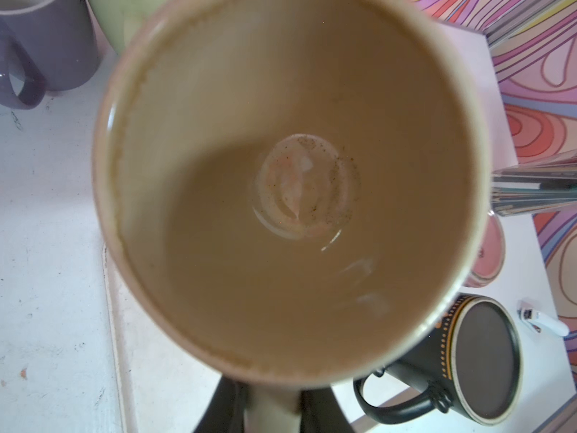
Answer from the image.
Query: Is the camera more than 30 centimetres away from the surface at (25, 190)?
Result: no
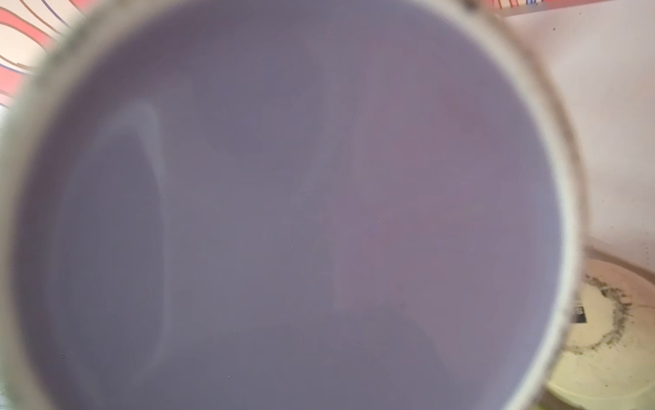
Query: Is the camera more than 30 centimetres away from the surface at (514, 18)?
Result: yes
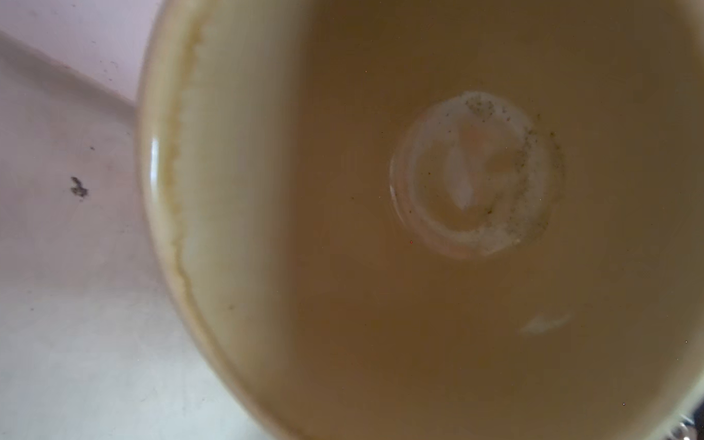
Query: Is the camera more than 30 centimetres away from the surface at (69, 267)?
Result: no
